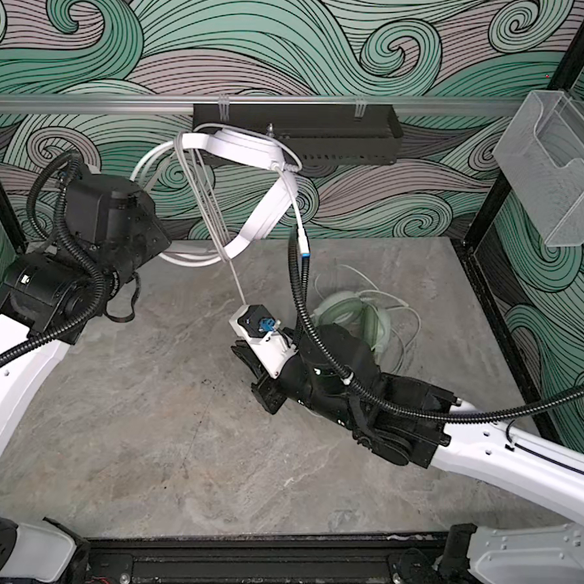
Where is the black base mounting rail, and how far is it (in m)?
(233, 571), 0.763 m
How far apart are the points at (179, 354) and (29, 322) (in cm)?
63.3
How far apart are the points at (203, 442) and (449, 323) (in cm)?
62.3
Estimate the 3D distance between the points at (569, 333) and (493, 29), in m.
0.606
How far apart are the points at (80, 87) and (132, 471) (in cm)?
75.5
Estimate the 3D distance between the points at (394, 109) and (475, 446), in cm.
71.7
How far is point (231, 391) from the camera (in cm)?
97.1
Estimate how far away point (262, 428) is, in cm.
91.7
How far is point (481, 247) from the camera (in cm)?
127.3
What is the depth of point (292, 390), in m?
0.578
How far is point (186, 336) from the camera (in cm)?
106.3
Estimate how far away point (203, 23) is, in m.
0.880
